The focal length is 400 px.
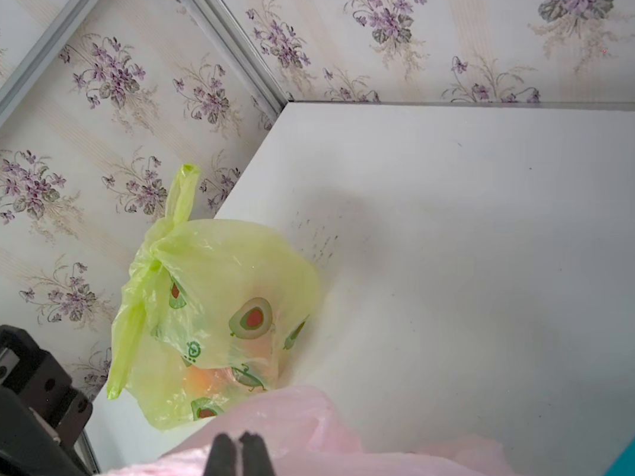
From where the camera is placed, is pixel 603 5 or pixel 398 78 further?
pixel 398 78

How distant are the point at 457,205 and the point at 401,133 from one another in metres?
0.157

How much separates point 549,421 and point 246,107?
70.1 cm

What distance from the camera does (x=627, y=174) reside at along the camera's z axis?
455mm

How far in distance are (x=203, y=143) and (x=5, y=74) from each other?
36.2 centimetres

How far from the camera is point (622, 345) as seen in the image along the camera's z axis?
0.387 meters

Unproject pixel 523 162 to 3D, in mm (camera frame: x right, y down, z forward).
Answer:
(224, -81, 511)

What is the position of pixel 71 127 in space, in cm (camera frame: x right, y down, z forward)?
(-41.2, -17.5, 59.7)

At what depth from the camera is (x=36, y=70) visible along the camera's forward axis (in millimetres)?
517

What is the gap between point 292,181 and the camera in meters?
0.701

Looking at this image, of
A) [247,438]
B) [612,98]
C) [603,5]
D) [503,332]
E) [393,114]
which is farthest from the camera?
[393,114]

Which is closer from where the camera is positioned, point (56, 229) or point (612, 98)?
point (612, 98)

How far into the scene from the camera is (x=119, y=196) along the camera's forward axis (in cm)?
68.6

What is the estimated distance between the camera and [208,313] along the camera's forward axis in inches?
16.21

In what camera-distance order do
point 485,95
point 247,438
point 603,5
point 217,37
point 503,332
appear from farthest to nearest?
1. point 217,37
2. point 485,95
3. point 603,5
4. point 503,332
5. point 247,438

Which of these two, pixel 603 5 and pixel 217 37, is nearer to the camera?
pixel 603 5

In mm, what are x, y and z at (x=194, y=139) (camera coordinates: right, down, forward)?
(-250, -188, 770)

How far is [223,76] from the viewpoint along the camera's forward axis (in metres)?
0.781

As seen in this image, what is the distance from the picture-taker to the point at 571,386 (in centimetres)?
38.6

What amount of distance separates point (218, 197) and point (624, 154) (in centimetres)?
63.7

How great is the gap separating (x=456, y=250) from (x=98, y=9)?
62.7 cm

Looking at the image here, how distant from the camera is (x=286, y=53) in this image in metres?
0.737

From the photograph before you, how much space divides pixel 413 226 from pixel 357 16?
0.295 metres
